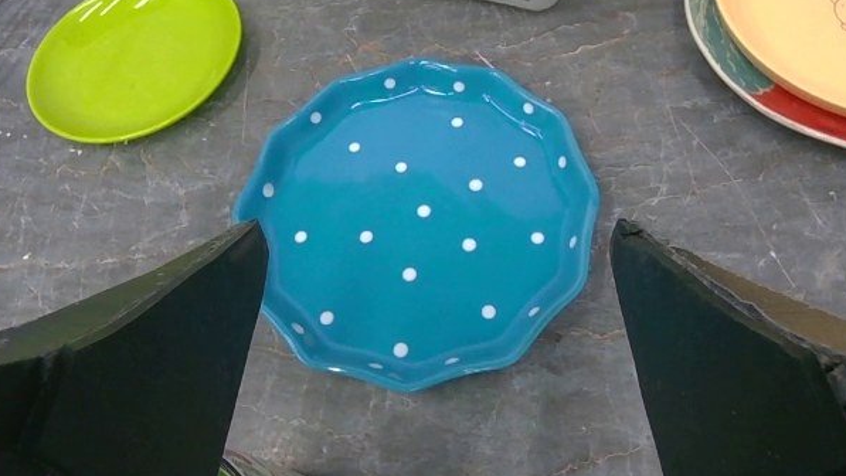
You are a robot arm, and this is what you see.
The side offset from the fingertips to the blue dotted plate at (418, 194) works out to 13 millimetres to the left.
The lime-green plate at (135, 57) is located 370 millimetres from the end effector's fingertips.
The blue dotted plate at (418, 194) lies at roughly 350 millimetres from the camera.
